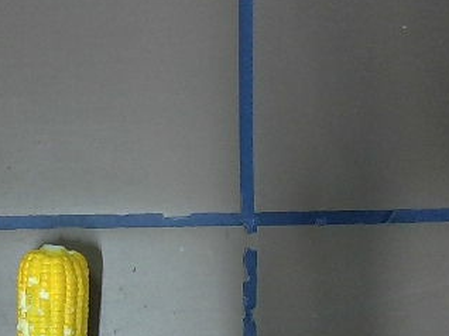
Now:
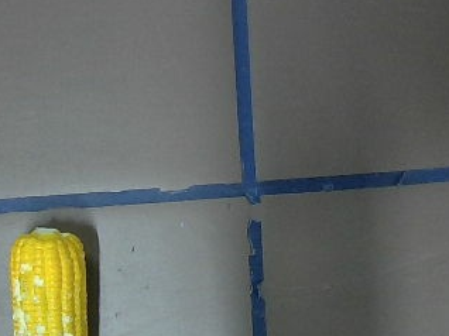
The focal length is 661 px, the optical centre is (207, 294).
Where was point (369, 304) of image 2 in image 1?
[355, 334]
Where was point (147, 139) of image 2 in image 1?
[154, 167]
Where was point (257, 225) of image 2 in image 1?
[253, 253]
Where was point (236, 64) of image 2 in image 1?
[241, 103]
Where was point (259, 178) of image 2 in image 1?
[256, 209]
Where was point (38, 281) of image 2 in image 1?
[44, 294]
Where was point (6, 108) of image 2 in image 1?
[24, 131]
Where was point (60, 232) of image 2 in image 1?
[66, 249]
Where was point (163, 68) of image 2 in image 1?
[172, 103]
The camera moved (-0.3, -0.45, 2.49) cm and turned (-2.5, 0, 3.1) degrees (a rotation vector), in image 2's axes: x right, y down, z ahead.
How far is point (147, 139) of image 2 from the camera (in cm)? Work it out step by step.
Same point in image 1: (154, 167)
Lens distortion: small
Corrected for the turn = (154, 167) rotated by (2.5, 0, -3.1) degrees = (146, 140)
Disparity in x = 146 - 147 = -1 px, too small to triangulate
Depth ≈ 43.6 cm
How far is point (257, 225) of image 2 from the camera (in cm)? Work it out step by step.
Same point in image 1: (253, 253)
Lens distortion: small
Corrected for the turn = (253, 253) rotated by (2.5, 0, -3.1) degrees = (250, 222)
Disparity in x = 250 - 257 = -7 px, too small to triangulate
Depth ≈ 45.1 cm
